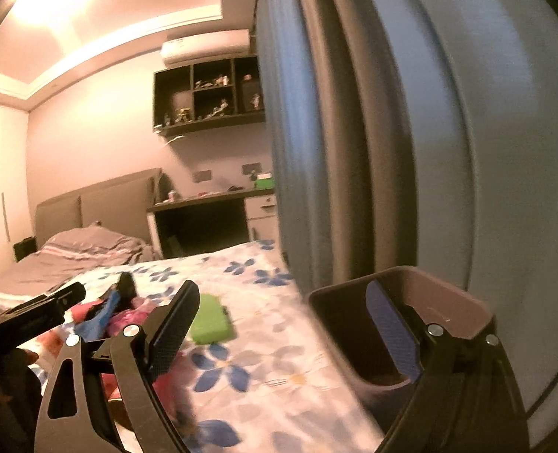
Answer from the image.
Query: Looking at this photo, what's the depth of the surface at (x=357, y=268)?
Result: In this image, the depth of the surface at (x=357, y=268) is roughly 1.5 ft.
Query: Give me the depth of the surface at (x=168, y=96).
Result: From the look of it, the surface at (x=168, y=96) is 5.6 ft from the camera.
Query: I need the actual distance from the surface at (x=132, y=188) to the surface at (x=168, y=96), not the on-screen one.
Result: The straight-line distance between the surface at (x=132, y=188) and the surface at (x=168, y=96) is 3.0 ft.
